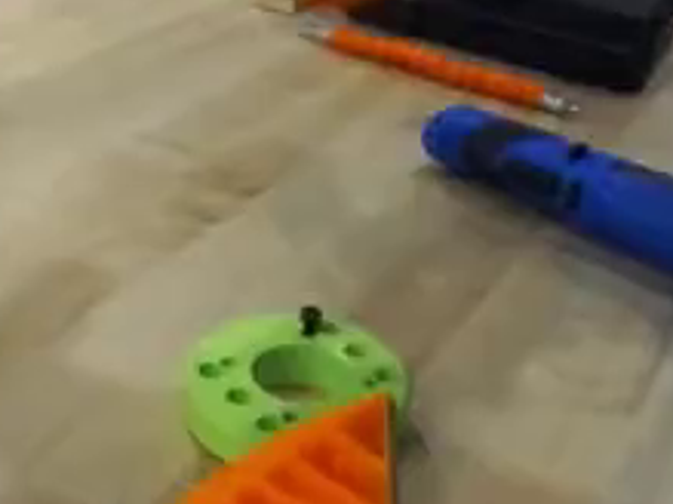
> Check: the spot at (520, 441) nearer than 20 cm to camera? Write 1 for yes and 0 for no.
0
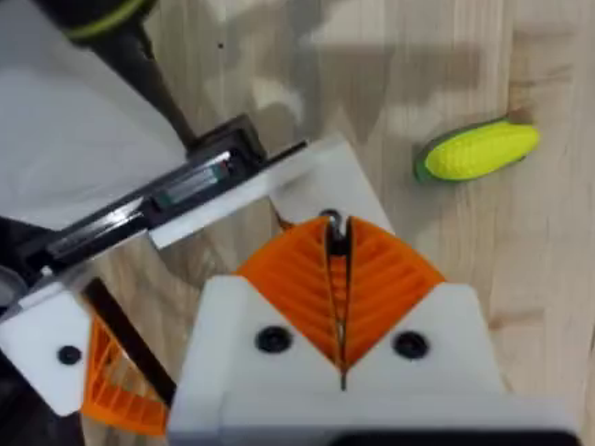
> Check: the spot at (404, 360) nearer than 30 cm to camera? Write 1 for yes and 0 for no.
1
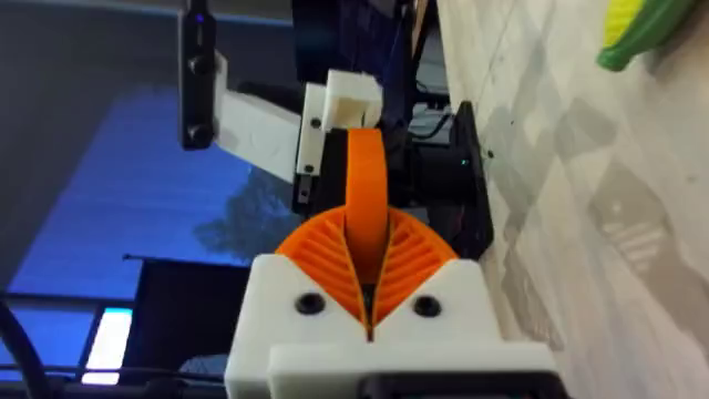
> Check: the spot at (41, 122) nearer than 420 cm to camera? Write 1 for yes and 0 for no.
1
